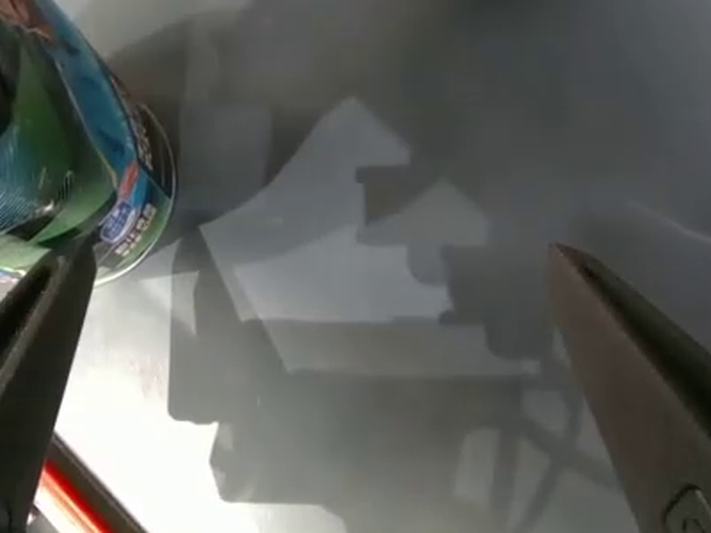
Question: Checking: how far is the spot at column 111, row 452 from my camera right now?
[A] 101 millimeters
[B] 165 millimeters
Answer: [B] 165 millimeters

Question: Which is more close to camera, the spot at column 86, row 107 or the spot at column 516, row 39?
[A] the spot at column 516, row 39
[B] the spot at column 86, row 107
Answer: [B] the spot at column 86, row 107

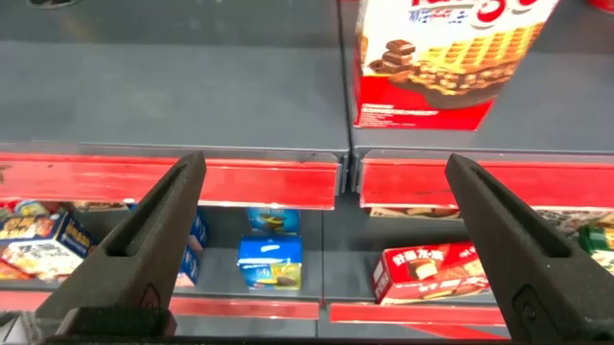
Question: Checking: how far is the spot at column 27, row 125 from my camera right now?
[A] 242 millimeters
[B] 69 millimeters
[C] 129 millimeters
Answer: [A] 242 millimeters

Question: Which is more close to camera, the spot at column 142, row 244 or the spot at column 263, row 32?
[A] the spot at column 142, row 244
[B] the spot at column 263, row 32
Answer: [A] the spot at column 142, row 244

